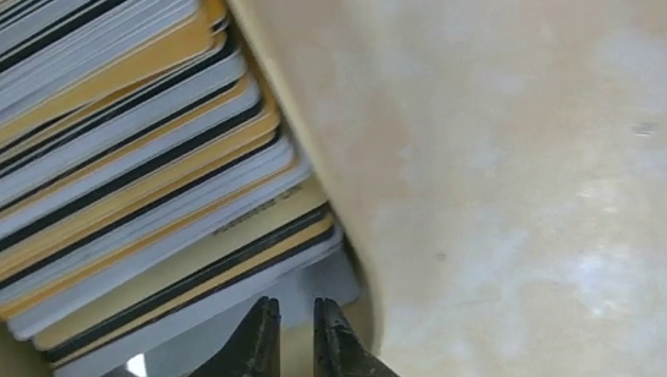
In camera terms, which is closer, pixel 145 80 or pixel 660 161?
pixel 145 80

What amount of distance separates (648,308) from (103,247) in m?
0.151

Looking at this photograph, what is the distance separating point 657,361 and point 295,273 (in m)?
0.108

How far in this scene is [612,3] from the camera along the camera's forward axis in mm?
166

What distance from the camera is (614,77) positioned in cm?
16.8

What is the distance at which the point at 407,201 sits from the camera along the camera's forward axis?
0.173 meters

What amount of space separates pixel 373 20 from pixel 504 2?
34 millimetres

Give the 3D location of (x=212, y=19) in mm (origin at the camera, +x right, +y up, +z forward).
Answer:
(-29, 40, 150)

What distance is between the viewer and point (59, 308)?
163 millimetres

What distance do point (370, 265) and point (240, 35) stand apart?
7.1cm

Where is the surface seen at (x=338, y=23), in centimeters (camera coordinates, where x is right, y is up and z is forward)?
(0.1, 4.2, 16.5)

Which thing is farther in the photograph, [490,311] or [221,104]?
[490,311]

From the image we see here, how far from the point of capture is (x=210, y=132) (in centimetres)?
15.6

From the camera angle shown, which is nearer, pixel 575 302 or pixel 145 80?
pixel 145 80

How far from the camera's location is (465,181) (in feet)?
0.564

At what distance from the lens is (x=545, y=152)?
0.171 meters

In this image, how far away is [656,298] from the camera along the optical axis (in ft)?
0.583

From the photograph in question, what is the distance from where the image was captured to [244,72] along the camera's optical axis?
0.154m

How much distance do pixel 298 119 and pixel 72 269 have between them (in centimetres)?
7.2

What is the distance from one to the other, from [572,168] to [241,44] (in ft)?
0.306

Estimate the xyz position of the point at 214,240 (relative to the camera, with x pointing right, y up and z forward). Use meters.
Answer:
(-0.032, -0.014, 0.163)
